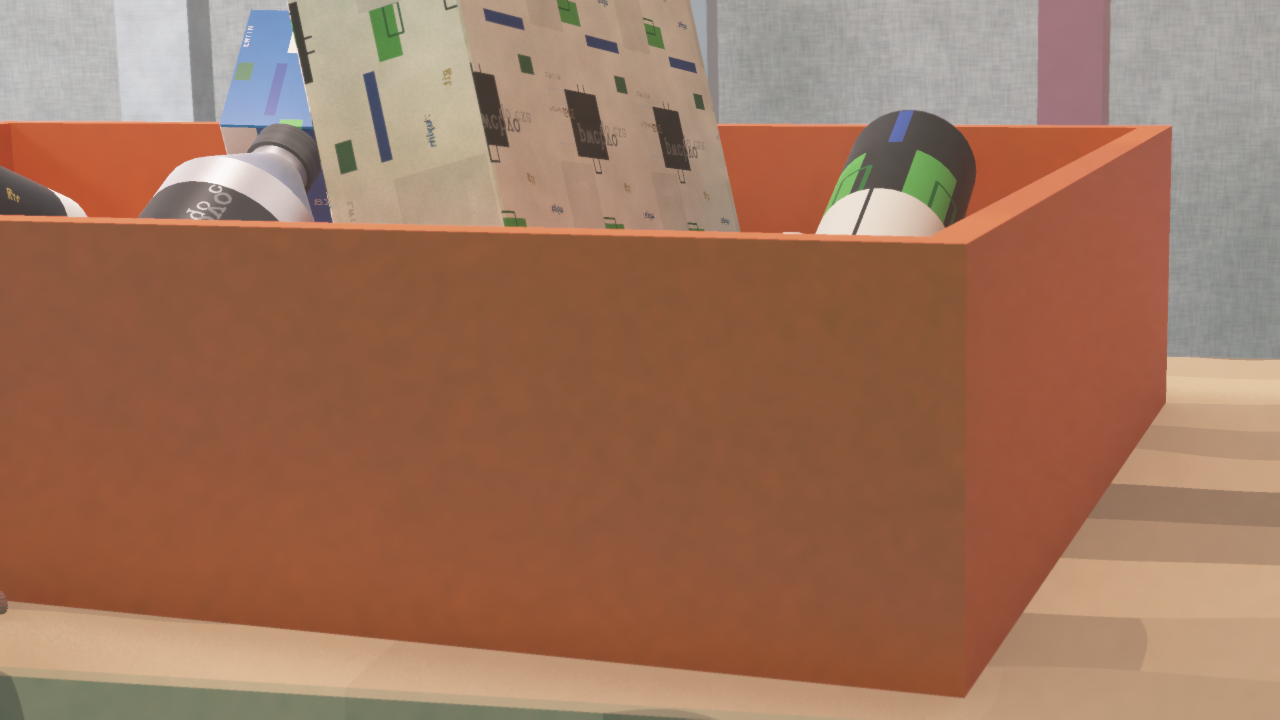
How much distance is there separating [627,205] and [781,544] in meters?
0.210

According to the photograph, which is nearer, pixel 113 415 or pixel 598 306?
pixel 598 306

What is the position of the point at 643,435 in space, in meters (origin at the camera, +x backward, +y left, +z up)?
(-0.576, -0.001, -0.021)

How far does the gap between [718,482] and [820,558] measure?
3.4cm

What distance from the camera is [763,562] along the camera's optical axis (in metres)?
0.570

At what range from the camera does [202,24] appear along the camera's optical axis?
2.880 meters

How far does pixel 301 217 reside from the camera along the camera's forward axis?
2.754 feet

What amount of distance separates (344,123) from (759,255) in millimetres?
177

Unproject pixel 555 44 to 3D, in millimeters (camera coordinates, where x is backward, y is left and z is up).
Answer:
(-717, 29, 107)

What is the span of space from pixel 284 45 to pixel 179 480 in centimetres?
34.9

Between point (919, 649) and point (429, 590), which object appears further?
point (429, 590)

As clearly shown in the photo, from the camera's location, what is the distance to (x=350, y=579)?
61.8 cm

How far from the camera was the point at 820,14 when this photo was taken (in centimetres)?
396.6

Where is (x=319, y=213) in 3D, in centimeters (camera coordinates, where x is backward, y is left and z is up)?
(-94.2, 14.2, 6.5)

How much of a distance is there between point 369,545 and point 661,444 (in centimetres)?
9.8

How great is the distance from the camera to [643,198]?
0.760 meters

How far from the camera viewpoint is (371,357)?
60.2 centimetres

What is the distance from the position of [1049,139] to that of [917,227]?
0.475 feet

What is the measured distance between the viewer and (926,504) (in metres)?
0.551

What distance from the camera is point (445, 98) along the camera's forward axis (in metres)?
0.657
